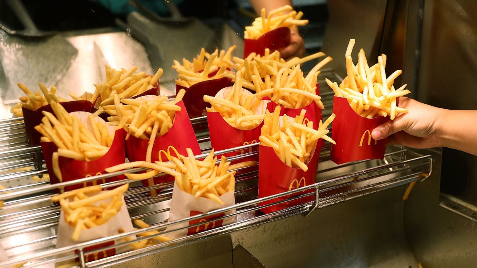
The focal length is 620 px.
### i need the depth for pixel (247, 30)
Options: 1257 mm | 624 mm | 310 mm
1257 mm

### The white paper fry bag located at (97, 232) closer than 700 mm to the lens?
Options: Yes | No
No

### How long would a straight line from the red fry carton located at (284, 176) to the white paper fry bag located at (97, 232) be?
Options: 165 mm | 303 mm
303 mm

### Which of these two is further from the camera: pixel (202, 182), pixel (290, 50)?
Options: pixel (290, 50) | pixel (202, 182)
pixel (290, 50)

### Which has the larger depth value, the red fry carton located at (284, 176) or pixel (445, 225)?
Options: the red fry carton located at (284, 176) | pixel (445, 225)
pixel (445, 225)

### How far is it from pixel (247, 30) over to pixel (202, 182)?
Options: 448 mm | 2336 mm | 1347 mm | 777 mm
448 mm

